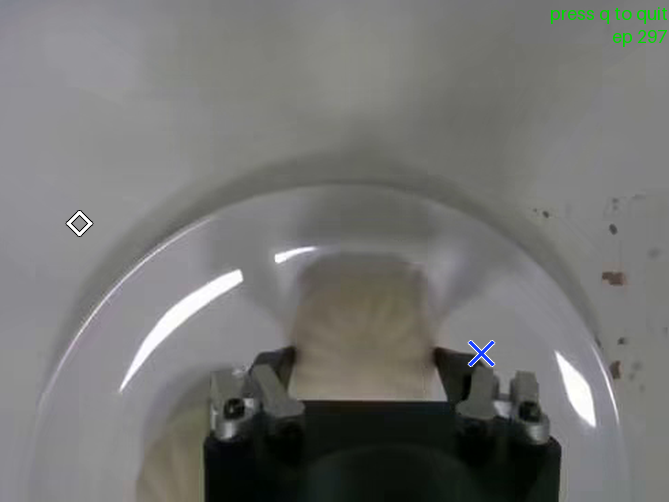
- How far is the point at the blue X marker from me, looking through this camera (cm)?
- 25.5 cm
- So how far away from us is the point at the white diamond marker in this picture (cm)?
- 24.5 cm
